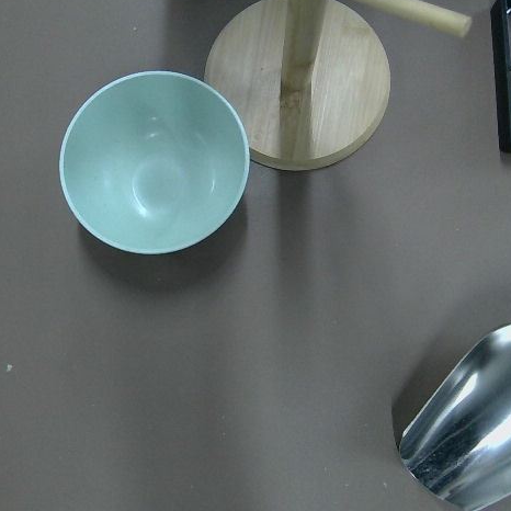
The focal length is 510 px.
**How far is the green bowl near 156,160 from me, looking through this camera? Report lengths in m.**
Approximately 0.404 m.

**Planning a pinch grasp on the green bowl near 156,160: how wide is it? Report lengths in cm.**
13.3 cm, roughly.

